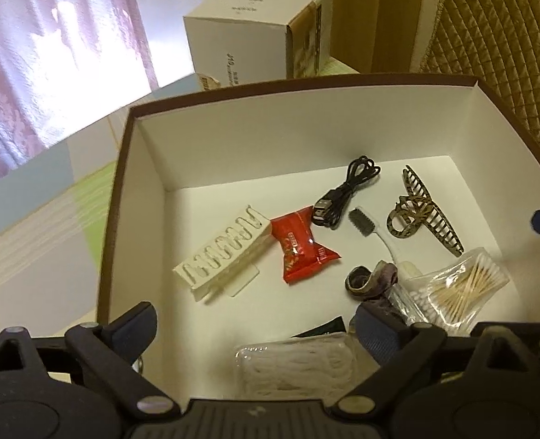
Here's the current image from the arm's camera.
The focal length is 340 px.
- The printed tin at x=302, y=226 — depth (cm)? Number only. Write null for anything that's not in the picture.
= null
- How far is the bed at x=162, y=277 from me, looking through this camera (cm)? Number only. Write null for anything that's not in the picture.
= null
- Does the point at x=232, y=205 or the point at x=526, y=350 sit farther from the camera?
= point at x=232, y=205
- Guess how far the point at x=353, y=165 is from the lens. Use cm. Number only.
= 34.3
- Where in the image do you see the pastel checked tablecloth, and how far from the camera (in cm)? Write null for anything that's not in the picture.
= x=9, y=234, 33.8cm
